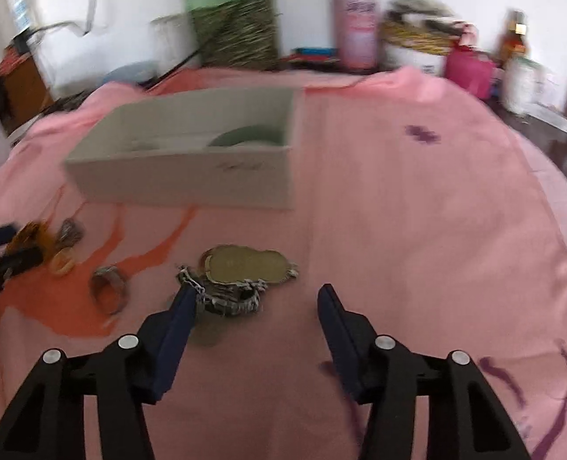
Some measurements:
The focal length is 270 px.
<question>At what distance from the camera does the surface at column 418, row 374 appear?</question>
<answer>6.7 centimetres.</answer>
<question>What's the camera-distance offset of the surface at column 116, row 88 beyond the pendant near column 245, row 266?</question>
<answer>13.2 centimetres.</answer>
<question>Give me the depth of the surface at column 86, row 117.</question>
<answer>28.4 centimetres.</answer>
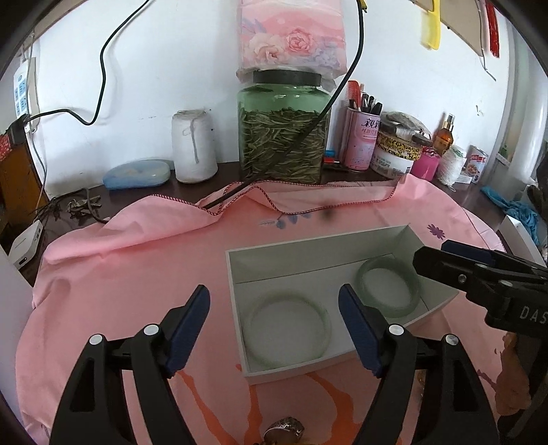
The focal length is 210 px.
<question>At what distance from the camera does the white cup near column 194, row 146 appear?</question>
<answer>28.2 centimetres.</answer>
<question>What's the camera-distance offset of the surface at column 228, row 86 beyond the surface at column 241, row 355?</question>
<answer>18.2 centimetres.</answer>
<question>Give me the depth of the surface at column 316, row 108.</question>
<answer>21.9 centimetres.</answer>
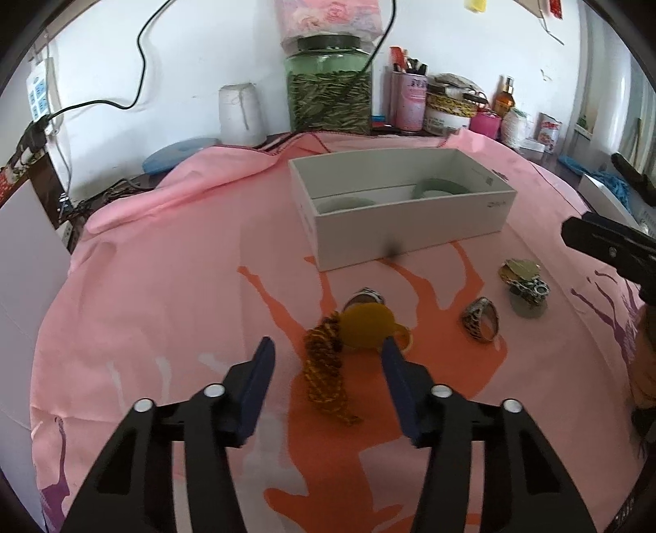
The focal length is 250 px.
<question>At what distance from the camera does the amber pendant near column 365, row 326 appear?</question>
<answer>12.5 centimetres.</answer>
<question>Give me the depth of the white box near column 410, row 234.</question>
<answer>17.1 centimetres.</answer>
